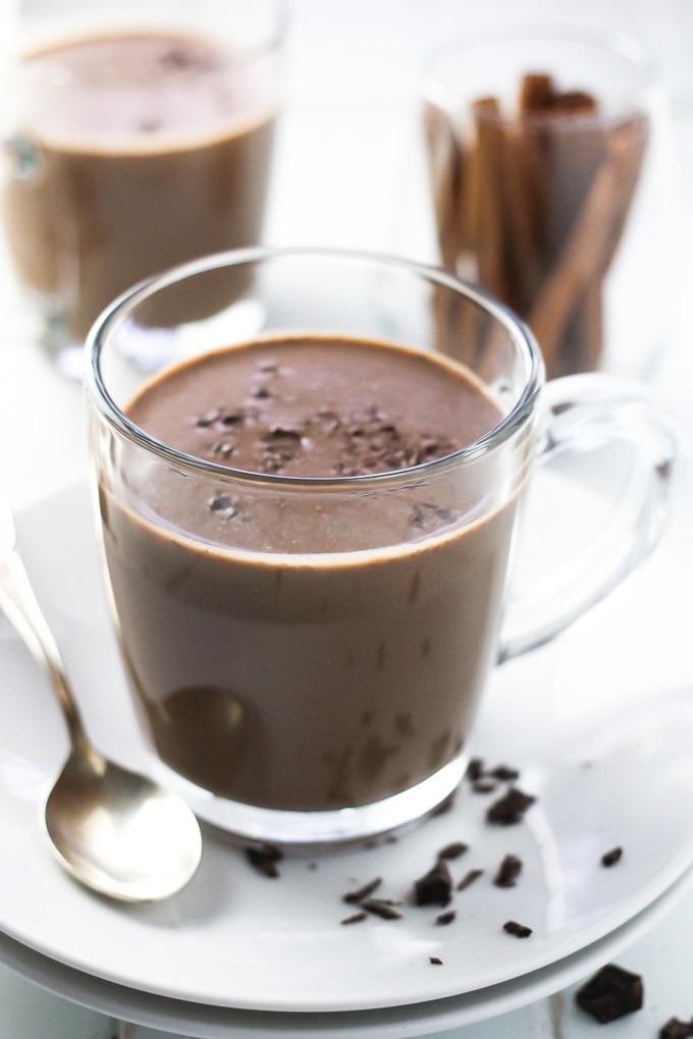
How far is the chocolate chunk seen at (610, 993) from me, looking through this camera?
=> ~374mm
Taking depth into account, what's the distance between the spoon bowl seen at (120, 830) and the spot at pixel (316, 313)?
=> ~128mm
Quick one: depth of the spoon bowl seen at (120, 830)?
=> ~385mm
